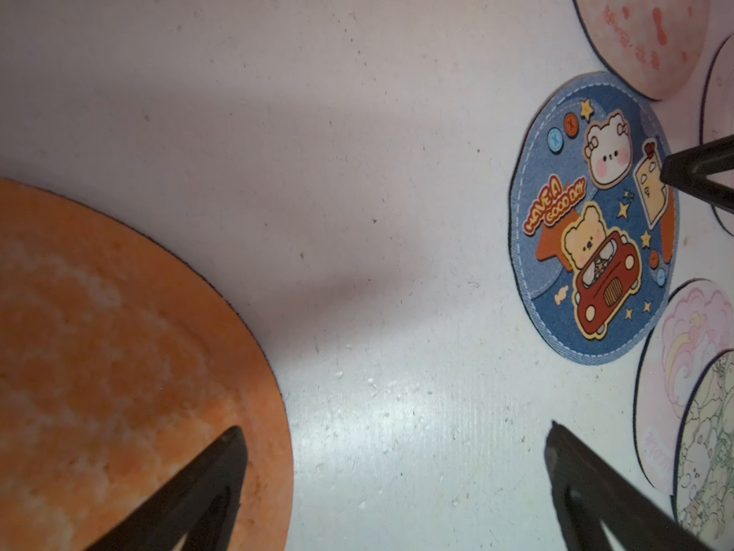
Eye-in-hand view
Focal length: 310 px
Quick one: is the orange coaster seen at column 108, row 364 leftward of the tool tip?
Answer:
Yep
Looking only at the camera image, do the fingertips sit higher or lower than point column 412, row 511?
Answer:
Higher
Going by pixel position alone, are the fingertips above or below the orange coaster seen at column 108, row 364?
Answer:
Below
